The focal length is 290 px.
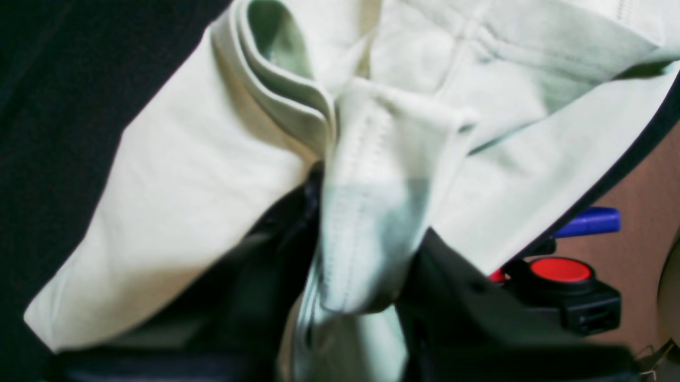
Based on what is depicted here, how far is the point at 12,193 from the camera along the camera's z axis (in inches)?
5.45

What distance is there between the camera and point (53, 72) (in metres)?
0.126
